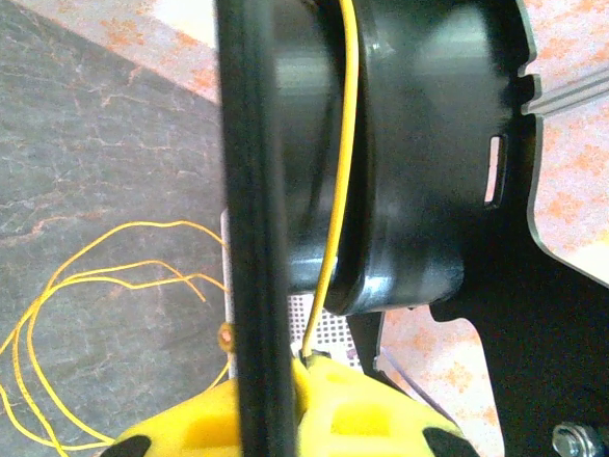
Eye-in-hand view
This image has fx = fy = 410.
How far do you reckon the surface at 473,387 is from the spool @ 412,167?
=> 82.4 cm
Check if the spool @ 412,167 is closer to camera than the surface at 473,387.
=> yes
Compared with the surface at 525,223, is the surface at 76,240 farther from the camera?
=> yes
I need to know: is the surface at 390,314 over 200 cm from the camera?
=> no
